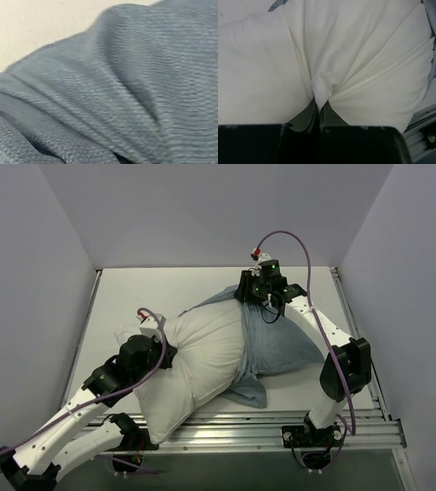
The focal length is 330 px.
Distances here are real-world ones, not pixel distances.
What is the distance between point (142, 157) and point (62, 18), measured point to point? about 0.282m
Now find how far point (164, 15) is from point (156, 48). about 0.021m
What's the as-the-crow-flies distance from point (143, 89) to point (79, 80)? about 0.031m
